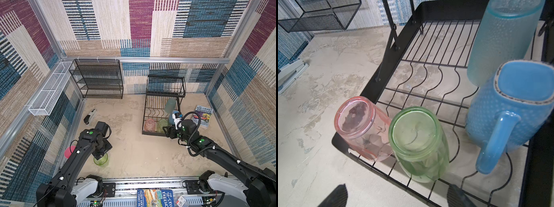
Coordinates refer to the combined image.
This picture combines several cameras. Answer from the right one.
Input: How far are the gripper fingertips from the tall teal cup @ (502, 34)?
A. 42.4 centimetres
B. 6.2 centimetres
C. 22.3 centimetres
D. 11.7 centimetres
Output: C
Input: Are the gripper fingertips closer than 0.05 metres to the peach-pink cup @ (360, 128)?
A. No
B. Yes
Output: A
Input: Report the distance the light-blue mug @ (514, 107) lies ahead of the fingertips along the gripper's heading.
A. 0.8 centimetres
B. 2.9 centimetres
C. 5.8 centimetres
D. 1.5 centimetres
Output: C
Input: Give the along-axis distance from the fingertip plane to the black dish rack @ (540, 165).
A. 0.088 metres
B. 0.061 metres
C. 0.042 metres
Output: B
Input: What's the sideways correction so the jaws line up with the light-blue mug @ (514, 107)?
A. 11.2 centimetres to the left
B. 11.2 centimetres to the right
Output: B
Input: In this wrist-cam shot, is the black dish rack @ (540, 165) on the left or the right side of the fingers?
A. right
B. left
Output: A
